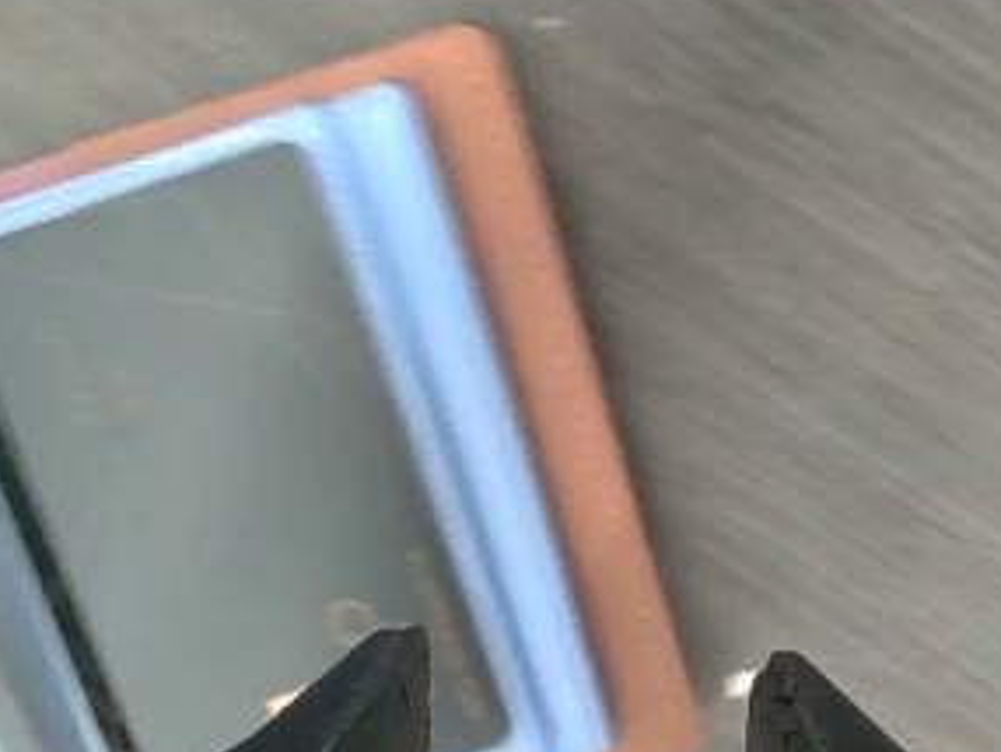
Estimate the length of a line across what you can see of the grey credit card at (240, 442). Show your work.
Physical span ≈ 5.3 cm
Edges: (26, 531), (385, 383)
Apparent span = √((385 - 26)² + (531 - 383)²) = 388 px
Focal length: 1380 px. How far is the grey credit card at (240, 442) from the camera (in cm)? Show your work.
Distance from the camera = focal length · physical span / apparent span = 1380 · 5.3 / 388 = 18.9 cm
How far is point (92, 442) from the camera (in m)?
0.19
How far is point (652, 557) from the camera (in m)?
0.20
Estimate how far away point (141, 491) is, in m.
0.19
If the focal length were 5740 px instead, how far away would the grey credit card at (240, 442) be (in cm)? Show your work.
Distance from the camera = focal length · physical span / apparent span = 5740 · 5.3 / 388 = 78.4 cm
